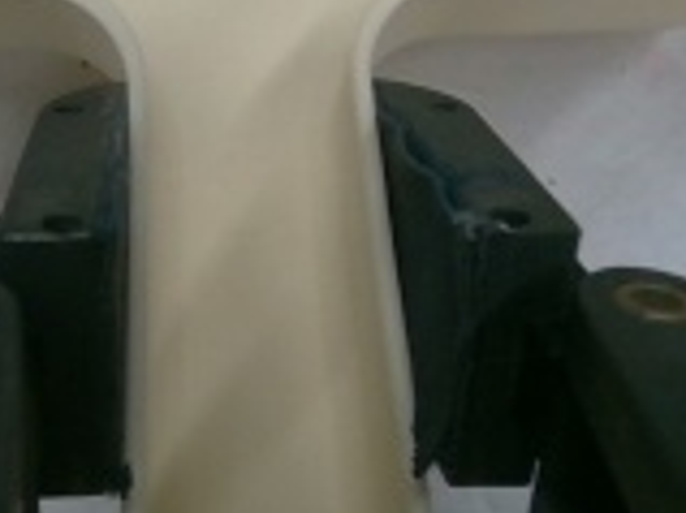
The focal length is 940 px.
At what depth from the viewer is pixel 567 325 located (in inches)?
2.97

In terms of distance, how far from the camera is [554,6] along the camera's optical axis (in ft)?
0.35

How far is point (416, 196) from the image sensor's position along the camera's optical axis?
8.4cm

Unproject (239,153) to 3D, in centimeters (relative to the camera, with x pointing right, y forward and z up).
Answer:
(-1.2, 10.5, 1.2)

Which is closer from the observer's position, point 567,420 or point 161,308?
point 567,420

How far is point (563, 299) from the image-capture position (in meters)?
0.08

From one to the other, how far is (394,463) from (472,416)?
21mm

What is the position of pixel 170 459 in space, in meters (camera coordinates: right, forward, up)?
(-0.018, 0.097, -0.021)

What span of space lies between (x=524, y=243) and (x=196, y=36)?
2.03 inches

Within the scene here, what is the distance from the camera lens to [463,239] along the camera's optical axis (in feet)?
0.24

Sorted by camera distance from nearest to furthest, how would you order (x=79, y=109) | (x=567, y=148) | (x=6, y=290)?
(x=6, y=290), (x=79, y=109), (x=567, y=148)

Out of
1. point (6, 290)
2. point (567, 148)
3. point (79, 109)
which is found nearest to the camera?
point (6, 290)

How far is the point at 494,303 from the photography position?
7.6 centimetres

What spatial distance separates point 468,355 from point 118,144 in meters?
0.04

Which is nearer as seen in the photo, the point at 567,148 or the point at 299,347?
the point at 299,347

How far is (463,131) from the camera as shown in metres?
0.09

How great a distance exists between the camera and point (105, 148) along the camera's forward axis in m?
0.09

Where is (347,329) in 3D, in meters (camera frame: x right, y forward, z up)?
(0.000, 0.102, -0.008)

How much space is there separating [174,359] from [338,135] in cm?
3.0

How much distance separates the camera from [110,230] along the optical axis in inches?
2.88

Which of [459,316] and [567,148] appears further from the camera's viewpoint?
[567,148]
